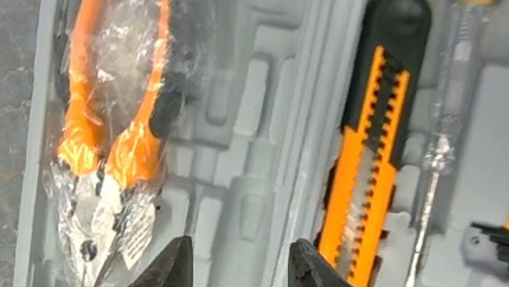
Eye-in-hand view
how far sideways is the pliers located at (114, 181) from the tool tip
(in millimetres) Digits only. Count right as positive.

-55

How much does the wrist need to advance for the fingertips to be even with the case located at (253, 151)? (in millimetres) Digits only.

82

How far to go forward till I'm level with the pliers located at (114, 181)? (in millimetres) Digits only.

74

